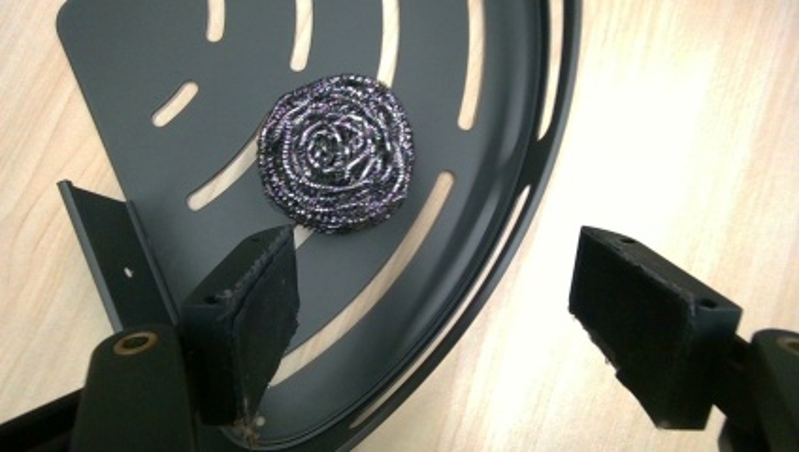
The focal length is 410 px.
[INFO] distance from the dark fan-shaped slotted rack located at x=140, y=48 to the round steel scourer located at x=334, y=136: 116 millimeters
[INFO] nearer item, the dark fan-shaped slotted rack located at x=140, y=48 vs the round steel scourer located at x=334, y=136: the round steel scourer
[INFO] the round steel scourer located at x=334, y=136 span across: 56 millimeters
